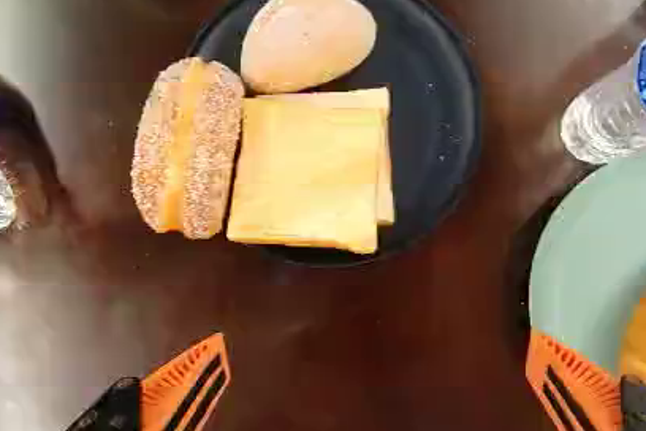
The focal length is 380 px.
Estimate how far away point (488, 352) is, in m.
0.312
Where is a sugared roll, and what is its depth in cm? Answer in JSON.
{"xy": [189, 146], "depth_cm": 25.0}
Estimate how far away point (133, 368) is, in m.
0.302
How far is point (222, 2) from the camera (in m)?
0.334
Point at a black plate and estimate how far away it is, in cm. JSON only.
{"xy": [439, 157], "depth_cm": 32.1}
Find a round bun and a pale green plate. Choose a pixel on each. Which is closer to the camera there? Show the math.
Round bun: at (309, 35), depth ≈ 27.9 cm
Pale green plate: at (575, 266), depth ≈ 31.1 cm
Comparison: 27.9 < 31.1
Closer to the camera: round bun
